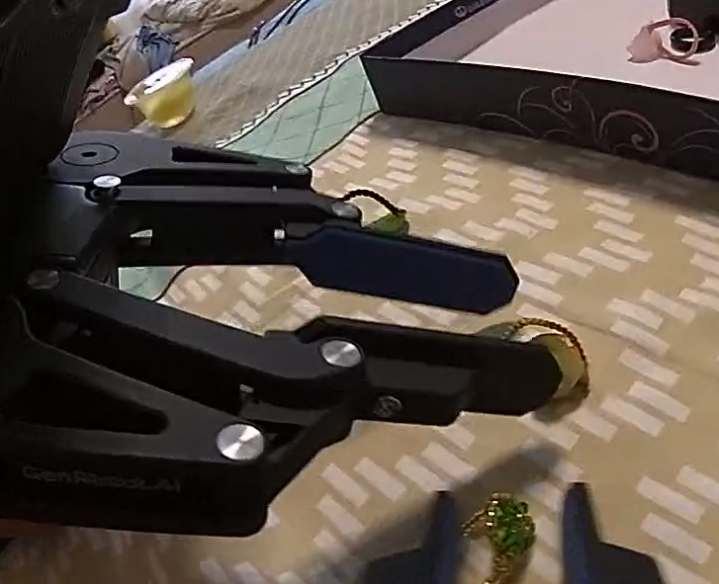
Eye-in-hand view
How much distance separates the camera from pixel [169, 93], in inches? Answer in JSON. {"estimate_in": 16.1}
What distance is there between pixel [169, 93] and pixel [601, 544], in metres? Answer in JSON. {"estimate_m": 0.413}
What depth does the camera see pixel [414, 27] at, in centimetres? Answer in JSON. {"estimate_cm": 29.3}
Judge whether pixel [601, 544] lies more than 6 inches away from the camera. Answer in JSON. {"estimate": false}
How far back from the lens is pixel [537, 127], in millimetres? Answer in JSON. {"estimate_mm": 225}
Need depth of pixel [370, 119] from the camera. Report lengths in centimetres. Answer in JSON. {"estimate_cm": 29.7}
